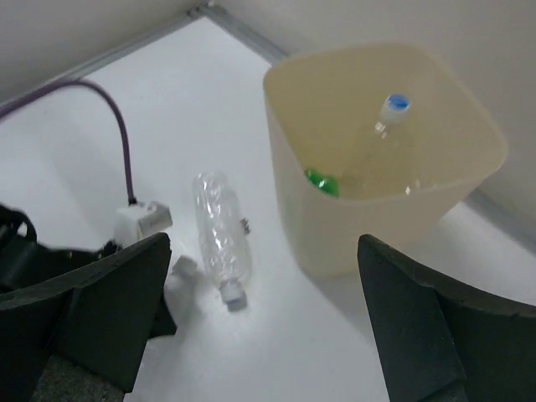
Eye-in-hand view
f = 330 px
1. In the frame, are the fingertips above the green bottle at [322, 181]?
No.
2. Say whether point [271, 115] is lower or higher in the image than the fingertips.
In the image, point [271, 115] appears higher than the fingertips.
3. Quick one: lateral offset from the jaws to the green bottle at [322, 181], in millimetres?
Estimate: 76 millimetres right.
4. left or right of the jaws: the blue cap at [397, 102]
Right, that's it.
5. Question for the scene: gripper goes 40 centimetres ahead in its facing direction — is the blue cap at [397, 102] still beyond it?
no
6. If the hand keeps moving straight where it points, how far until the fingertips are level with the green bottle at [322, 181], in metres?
Approximately 0.263 metres.
